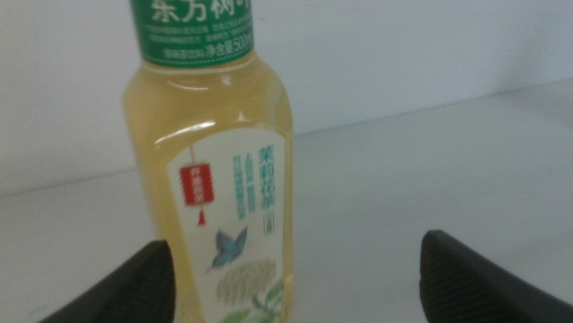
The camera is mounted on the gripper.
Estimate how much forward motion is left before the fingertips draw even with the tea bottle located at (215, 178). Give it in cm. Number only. 5.8
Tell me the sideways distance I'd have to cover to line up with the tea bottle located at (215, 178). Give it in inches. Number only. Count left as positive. 1.3
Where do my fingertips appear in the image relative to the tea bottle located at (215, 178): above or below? below
